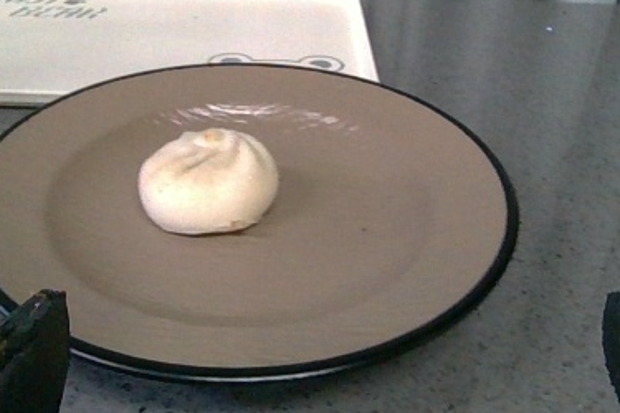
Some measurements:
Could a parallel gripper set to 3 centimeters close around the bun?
No
